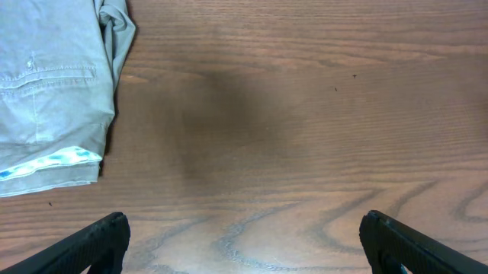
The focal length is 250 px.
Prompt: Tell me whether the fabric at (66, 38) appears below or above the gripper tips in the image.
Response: The fabric at (66, 38) appears above the gripper tips in the image.

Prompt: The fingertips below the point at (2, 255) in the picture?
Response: No.

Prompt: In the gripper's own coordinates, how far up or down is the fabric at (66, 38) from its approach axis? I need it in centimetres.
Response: It's 5 centimetres up in the gripper's frame.

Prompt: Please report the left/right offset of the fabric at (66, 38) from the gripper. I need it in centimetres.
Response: Should be 21 centimetres left.

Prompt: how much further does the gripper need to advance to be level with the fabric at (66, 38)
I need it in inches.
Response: Roughly 9 inches ahead of the tips.

